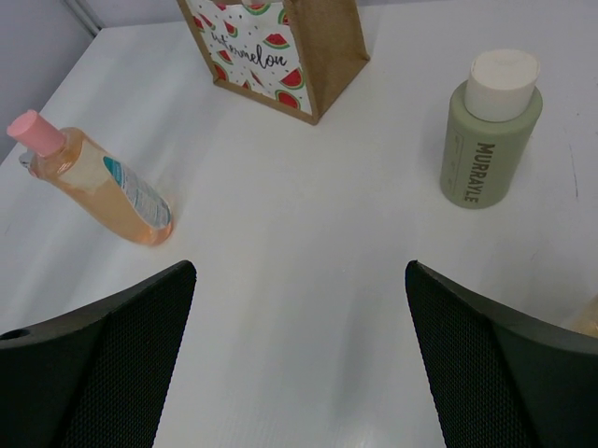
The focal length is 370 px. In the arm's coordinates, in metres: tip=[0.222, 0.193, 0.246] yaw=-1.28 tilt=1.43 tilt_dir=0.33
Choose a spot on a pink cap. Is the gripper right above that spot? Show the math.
Pink cap: pixel (30, 130)
Going straight down, the gripper lands at: (375, 364)
Error right in the picture ≈ -0.256 m
Error up in the picture ≈ 0.175 m
Picture right, in the arm's axes = (cos(yaw), sin(yaw)) = (cos(-1.28), sin(-1.28)) = (0.287, -0.958)
Picture up, in the arm's axes = (-sin(yaw), cos(yaw)) = (0.958, 0.287)
Move = error right × picture right + error up × picture up = -0.256 × (0.287, -0.958) + 0.175 × (0.958, 0.287) = (0.094, 0.295) m
Goal = tip + move = (0.222, 0.193) + (0.094, 0.295) = (0.316, 0.488) m
Length of the move = √(0.094² + 0.295²) = 0.310 m
Lined up (within 0.02 m)? 0.310 ≥ 0.02, so no
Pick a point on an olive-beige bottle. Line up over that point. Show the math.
Olive-beige bottle: pixel (495, 109)
Going straight down, the gripper lands at: (375, 364)
Error right in the picture ≈ 0.126 m
Error up in the picture ≈ 0.155 m
Picture right, in the arm's axes = (cos(yaw), sin(yaw)) = (cos(-1.28), sin(-1.28)) = (0.287, -0.958)
Picture up, in the arm's axes = (-sin(yaw), cos(yaw)) = (0.958, 0.287)
Move = error right × picture right + error up × picture up = 0.126 × (0.287, -0.958) + 0.155 × (0.958, 0.287) = (0.185, -0.076) m
Goal = tip + move = (0.222, 0.193) + (0.185, -0.076) = (0.407, 0.117) m
Length of the move = √(0.185² + (-0.076)²) = 0.200 m
Lined up already (within 0.02 m)? 0.200 ≥ 0.02, so no
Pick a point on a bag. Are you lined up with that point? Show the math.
Bag: pixel (290, 55)
Going straight down, the gripper lands at: (375, 364)
Error right in the picture ≈ -0.051 m
Error up in the picture ≈ 0.332 m
Picture right, in the arm's axes = (cos(yaw), sin(yaw)) = (cos(-1.28), sin(-1.28)) = (0.287, -0.958)
Picture up, in the arm's axes = (-sin(yaw), cos(yaw)) = (0.958, 0.287)
Move = error right × picture right + error up × picture up = -0.051 × (0.287, -0.958) + 0.332 × (0.958, 0.287) = (0.303, 0.144) m
Goal = tip + move = (0.222, 0.193) + (0.303, 0.144) = (0.525, 0.337) m
Length of the move = √(0.303² + 0.144²) = 0.335 m
Lined up (within 0.02 m)? 0.335 ≥ 0.02, so no
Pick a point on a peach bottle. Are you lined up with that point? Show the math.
Peach bottle: pixel (69, 161)
Going straight down, the gripper lands at: (375, 364)
Error right in the picture ≈ -0.249 m
Error up in the picture ≈ 0.169 m
Picture right, in the arm's axes = (cos(yaw), sin(yaw)) = (cos(-1.28), sin(-1.28)) = (0.287, -0.958)
Picture up, in the arm's axes = (-sin(yaw), cos(yaw)) = (0.958, 0.287)
Move = error right × picture right + error up × picture up = -0.249 × (0.287, -0.958) + 0.169 × (0.958, 0.287) = (0.090, 0.287) m
Goal = tip + move = (0.222, 0.193) + (0.090, 0.287) = (0.312, 0.480) m
Length of the move = √(0.090² + 0.287²) = 0.301 m
Lined up (within 0.02 m)? 0.301 ≥ 0.02, so no
